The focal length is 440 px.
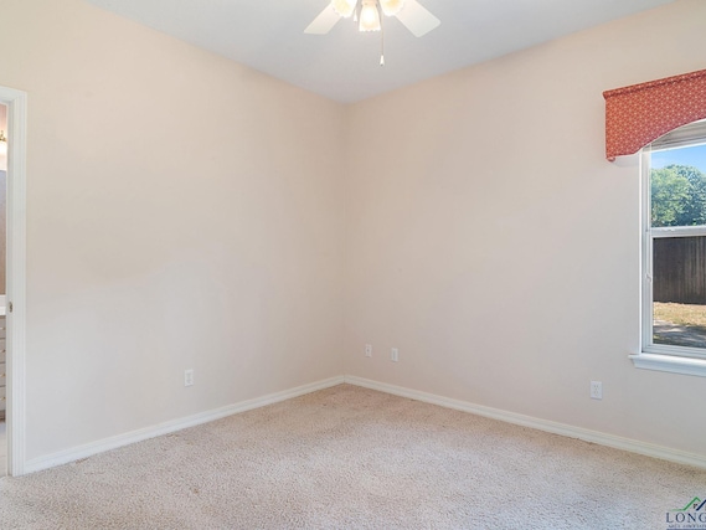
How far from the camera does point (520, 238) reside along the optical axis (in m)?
3.15

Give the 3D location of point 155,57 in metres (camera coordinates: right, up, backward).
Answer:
(-1.30, 1.37, -2.89)

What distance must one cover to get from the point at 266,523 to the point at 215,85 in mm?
2849

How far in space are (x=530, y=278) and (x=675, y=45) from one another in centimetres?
161

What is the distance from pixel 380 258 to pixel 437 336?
0.89 metres

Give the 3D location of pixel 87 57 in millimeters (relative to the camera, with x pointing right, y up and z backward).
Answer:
(-1578, 1231, -2602)

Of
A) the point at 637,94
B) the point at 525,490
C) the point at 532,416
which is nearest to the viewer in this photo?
the point at 525,490

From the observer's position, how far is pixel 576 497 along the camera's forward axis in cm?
216

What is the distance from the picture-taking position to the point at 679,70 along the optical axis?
2538 mm

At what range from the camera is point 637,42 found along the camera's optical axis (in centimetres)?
268

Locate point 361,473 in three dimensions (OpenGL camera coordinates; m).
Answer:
(0.05, -1.15, -2.41)

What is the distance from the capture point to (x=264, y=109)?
11.7 feet

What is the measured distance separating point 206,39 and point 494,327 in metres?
2.89

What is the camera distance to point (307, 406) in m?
3.53

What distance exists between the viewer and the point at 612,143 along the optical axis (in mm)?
2679

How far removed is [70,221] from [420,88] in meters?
2.78

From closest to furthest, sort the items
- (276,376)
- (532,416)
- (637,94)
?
1. (637,94)
2. (532,416)
3. (276,376)

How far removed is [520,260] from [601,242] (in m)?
0.53

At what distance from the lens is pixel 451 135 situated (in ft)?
11.5

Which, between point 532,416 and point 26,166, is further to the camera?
point 532,416

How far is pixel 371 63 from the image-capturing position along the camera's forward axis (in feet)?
11.0

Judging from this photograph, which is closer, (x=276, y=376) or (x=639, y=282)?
(x=639, y=282)

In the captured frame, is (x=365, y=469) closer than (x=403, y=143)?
Yes
